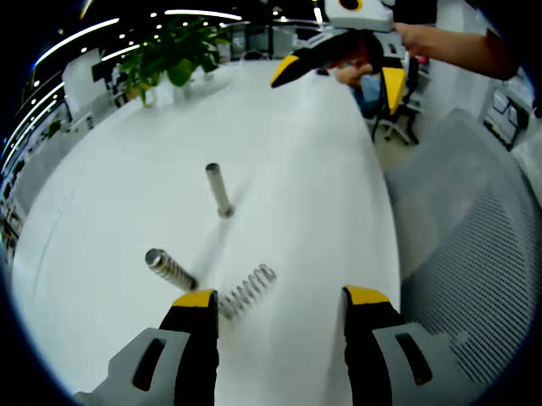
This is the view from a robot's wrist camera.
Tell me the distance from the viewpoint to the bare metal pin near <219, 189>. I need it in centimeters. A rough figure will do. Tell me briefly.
Estimated at 15cm.
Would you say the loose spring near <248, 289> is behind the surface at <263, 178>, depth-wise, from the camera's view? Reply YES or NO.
NO
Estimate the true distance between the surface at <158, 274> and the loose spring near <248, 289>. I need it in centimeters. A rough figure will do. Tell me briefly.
Around 7cm.
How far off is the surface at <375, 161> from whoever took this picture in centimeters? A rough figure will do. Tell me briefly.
Somewhere near 24cm.
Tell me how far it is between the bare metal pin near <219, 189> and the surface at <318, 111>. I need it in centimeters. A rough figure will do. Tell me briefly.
My estimate is 32cm.
